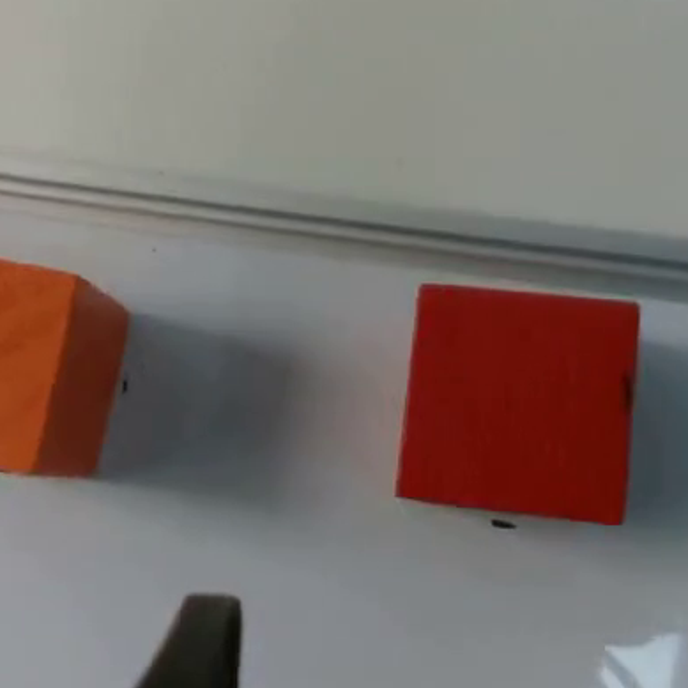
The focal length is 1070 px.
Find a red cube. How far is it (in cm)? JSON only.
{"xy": [522, 377], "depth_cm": 22.9}
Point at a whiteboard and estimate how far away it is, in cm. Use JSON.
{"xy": [609, 91], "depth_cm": 29.3}
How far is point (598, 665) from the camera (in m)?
0.270
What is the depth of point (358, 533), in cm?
28.3
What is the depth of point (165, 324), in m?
0.299
